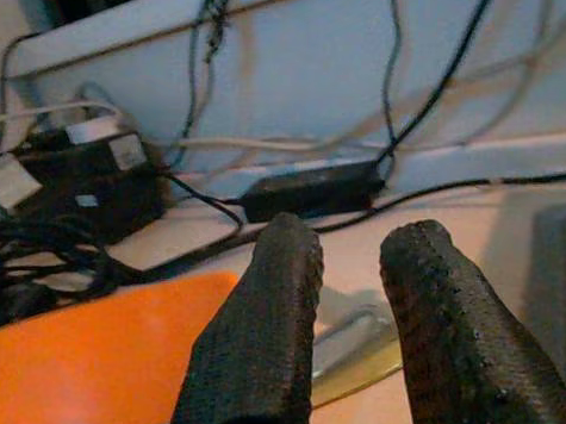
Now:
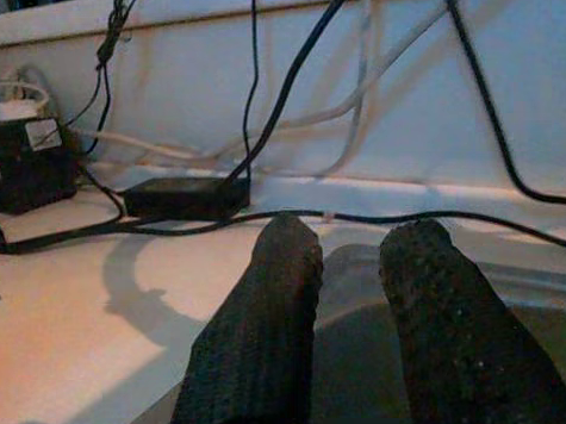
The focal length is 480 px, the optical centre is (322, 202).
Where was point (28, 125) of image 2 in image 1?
[111, 144]
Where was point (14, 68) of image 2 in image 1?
[70, 89]
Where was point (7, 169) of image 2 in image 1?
[102, 195]
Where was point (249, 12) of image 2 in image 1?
out of view
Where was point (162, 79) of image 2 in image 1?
[264, 66]
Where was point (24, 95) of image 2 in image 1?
[88, 116]
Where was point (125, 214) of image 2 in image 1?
[246, 223]
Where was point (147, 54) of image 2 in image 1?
[242, 41]
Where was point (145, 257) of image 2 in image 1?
hidden
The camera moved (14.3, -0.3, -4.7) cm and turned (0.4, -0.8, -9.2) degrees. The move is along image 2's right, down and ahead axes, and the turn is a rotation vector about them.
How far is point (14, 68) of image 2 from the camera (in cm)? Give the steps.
Match in image 1: (70, 89)
Lens distortion: small
Corrected for the turn = (70, 89) rotated by (-0.4, 0.8, 9.2) degrees = (100, 55)
Parallax in x = 100 - 14 = 86 px
Pixels from centre = 100 - 322 = -222 px
Depth = (focal length · move right - pixels from centre · move ahead) / parallax = (480 · 14.3 - (-222) · (-4.7)) / 86 = (6864 - 1043.4) / 86 = 5820.6 / 86 = 67.7 cm
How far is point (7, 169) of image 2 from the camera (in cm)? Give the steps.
Match in image 1: (102, 195)
Lens distortion: small
Corrected for the turn = (102, 195) rotated by (-0.4, 0.8, 9.2) degrees = (114, 164)
Parallax in x = 114 - 7 = 107 px
Pixels from centre = 114 - 322 = -208 px
Depth = (focal length · move right - pixels from centre · move ahead) / parallax = (480 · 14.3 - (-208) · (-4.7)) / 107 = (6864 - 977.6) / 107 = 5886.4 / 107 = 55.0 cm
